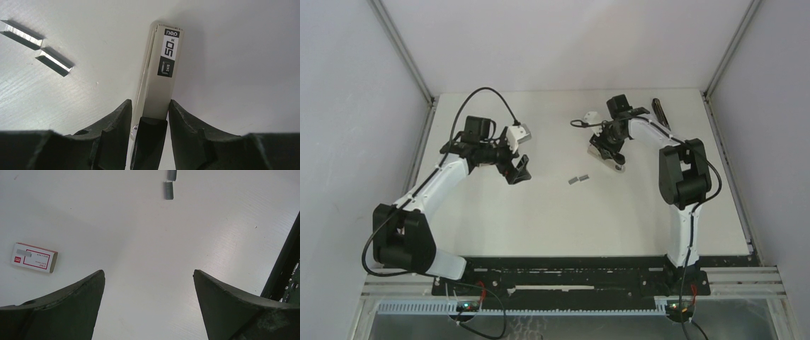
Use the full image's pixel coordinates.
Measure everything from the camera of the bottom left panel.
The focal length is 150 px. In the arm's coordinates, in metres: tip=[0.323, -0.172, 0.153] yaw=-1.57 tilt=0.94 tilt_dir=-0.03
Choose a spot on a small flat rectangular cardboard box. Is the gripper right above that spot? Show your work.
Small flat rectangular cardboard box: pixel (34, 257)
Spot straight below the gripper: (146, 269)
Error right in the picture ~ -0.199 m
Error up in the picture ~ 0.022 m
Picture right, in the arm's axes = (cos(yaw), sin(yaw)) = (cos(-1.57), sin(-1.57)) = (0.001, -1.000)
Picture up, in the arm's axes = (-sin(yaw), cos(yaw)) = (1.000, 0.001)
Move = error right * picture right + error up * picture up = -0.199 * (0.001, -1.000) + 0.022 * (1.000, 0.001) = (0.022, 0.199) m
Goal = tip + move = (0.323, -0.172) + (0.022, 0.199) = (0.345, 0.027) m
Length of the move = sqrt(0.022**2 + 0.199**2) = 0.200 m
Lined up (within 0.02 m)? 0.200 >= 0.02, so no
